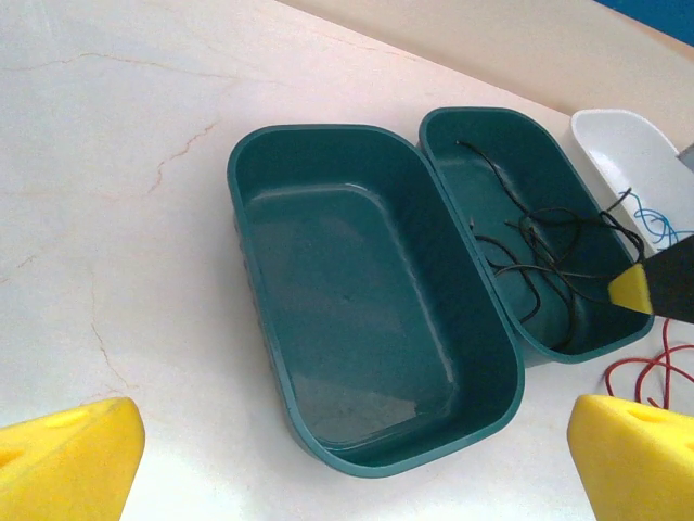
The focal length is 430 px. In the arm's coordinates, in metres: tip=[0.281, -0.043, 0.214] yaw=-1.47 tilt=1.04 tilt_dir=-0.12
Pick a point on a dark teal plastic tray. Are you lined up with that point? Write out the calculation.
Dark teal plastic tray: pixel (396, 358)
Going straight down, the gripper lands at: (240, 485)
Error right in the image ≈ 0.104 m
Error up in the image ≈ 0.087 m
Image right, in the arm's axes = (cos(yaw), sin(yaw)) = (cos(-1.47), sin(-1.47)) = (0.101, -0.995)
Image up, in the arm's axes = (-sin(yaw), cos(yaw)) = (0.995, 0.101)
Move = error right * image right + error up * image up = 0.104 * (0.101, -0.995) + 0.087 * (0.995, 0.101) = (0.097, -0.095) m
Goal = tip + move = (0.281, -0.043) + (0.097, -0.095) = (0.378, -0.138) m
Length of the move = sqrt(0.097^2 + (-0.095)^2) = 0.136 m
Lined up (within 0.02 m)? 0.136 >= 0.02, so no
